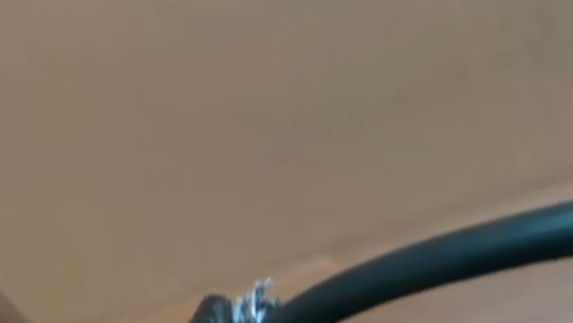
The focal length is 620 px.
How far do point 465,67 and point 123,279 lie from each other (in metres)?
0.524

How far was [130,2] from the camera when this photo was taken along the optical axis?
0.615 metres

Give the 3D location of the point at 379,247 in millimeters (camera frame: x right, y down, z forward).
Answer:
(116, 107, 803)

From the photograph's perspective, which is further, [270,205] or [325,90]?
[270,205]

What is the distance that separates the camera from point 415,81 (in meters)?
0.689

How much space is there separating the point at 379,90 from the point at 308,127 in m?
0.091

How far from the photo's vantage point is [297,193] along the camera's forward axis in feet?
2.550

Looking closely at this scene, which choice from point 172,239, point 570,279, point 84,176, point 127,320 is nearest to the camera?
point 570,279

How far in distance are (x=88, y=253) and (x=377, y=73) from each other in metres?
0.445

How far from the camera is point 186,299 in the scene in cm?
85.7

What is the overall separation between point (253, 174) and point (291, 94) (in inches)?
4.73

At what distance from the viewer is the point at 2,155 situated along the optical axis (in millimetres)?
724

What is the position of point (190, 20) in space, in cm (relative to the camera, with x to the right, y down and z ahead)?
(-10.0, -14.7, 63.1)

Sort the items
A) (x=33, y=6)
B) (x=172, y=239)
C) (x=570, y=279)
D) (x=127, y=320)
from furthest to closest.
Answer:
(x=127, y=320), (x=172, y=239), (x=570, y=279), (x=33, y=6)

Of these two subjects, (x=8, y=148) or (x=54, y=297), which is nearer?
(x=8, y=148)

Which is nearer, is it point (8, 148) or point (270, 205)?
point (8, 148)

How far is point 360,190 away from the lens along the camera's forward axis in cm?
77.8

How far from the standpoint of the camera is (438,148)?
0.745 m

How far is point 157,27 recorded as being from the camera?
2.078 ft

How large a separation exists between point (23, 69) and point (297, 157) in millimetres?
324

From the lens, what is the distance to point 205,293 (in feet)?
2.789

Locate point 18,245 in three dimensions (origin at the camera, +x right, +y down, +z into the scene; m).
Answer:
(-0.353, 0.110, 0.810)

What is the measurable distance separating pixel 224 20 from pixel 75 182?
0.935ft
